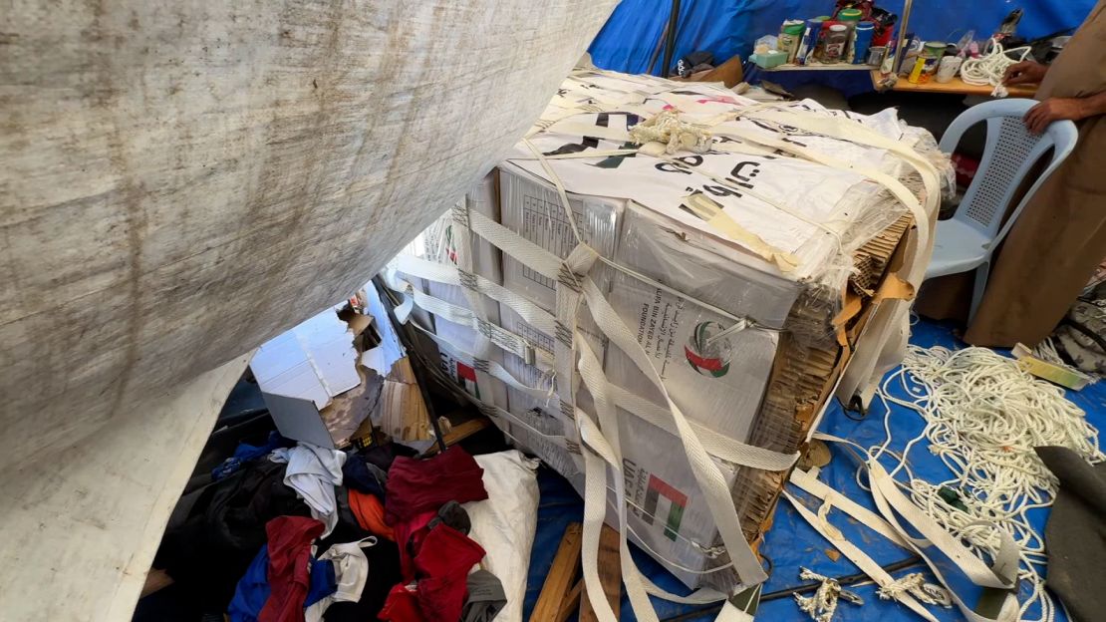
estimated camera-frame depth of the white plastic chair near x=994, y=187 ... 224.5 centimetres
